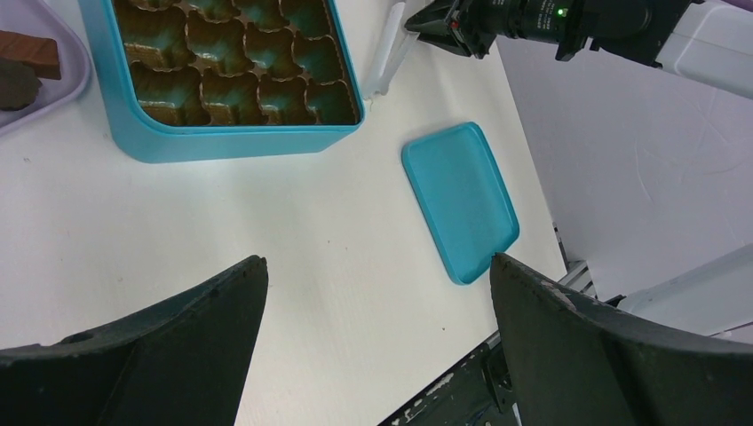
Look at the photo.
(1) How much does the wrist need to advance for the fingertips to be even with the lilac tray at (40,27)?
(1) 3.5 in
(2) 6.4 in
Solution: 2
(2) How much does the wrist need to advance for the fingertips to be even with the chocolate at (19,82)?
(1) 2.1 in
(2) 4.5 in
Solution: 2
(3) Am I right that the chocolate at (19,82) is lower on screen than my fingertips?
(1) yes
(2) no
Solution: 2
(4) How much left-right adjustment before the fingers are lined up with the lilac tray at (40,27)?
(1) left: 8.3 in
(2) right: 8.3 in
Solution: 1
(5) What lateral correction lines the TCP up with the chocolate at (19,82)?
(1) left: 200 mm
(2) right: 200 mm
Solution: 1
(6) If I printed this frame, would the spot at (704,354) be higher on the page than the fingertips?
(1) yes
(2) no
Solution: 2
